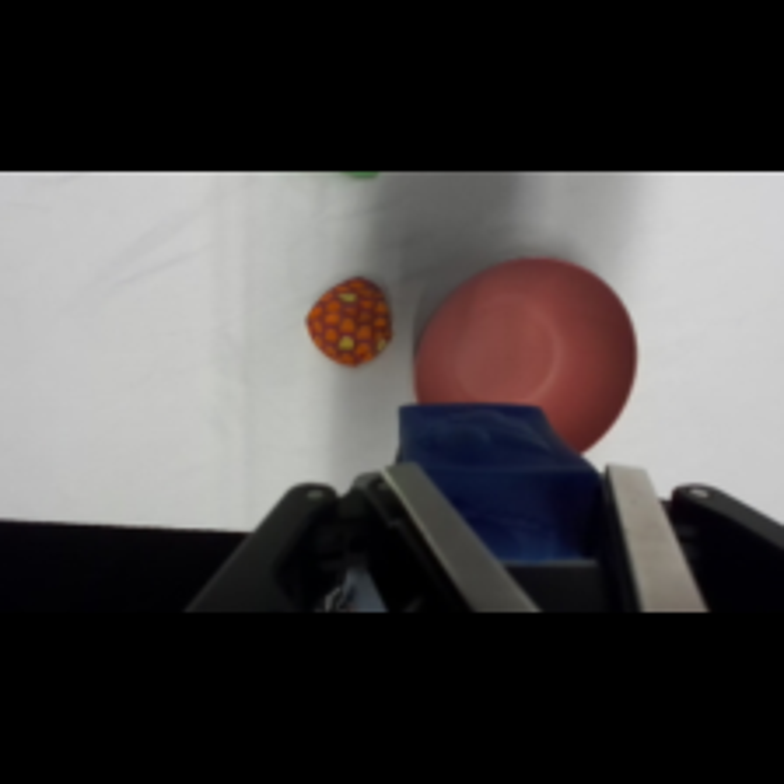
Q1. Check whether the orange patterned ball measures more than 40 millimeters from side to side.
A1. yes

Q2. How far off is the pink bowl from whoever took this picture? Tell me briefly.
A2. 388 millimeters, roughly.

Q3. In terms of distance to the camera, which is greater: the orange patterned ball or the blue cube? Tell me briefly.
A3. The orange patterned ball is deeper.

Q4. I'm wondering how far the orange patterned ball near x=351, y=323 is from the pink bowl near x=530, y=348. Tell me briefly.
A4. About 169 millimeters, straight-line.

